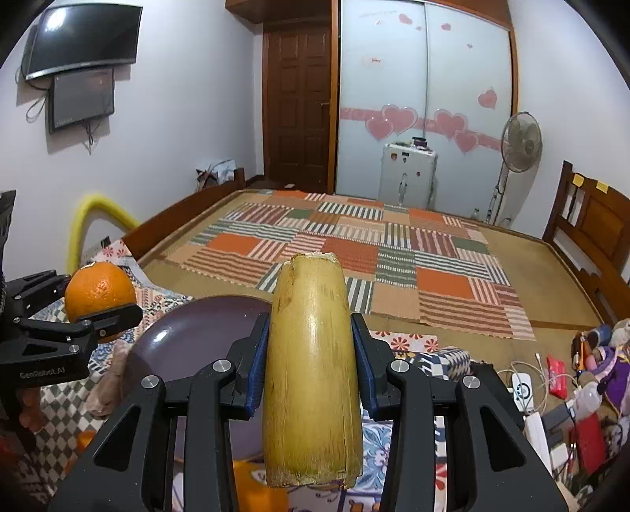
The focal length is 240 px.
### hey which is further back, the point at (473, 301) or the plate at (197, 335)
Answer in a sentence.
Of the point at (473, 301) and the plate at (197, 335), the one with the larger depth is the point at (473, 301).

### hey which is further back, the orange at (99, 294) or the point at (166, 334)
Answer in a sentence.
Of the orange at (99, 294) and the point at (166, 334), the one with the larger depth is the point at (166, 334).

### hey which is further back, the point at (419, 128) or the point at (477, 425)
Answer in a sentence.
Of the point at (419, 128) and the point at (477, 425), the one with the larger depth is the point at (419, 128).

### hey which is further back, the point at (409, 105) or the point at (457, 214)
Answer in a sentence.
Of the point at (409, 105) and the point at (457, 214), the one with the larger depth is the point at (457, 214).

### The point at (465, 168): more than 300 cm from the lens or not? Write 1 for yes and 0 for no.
0

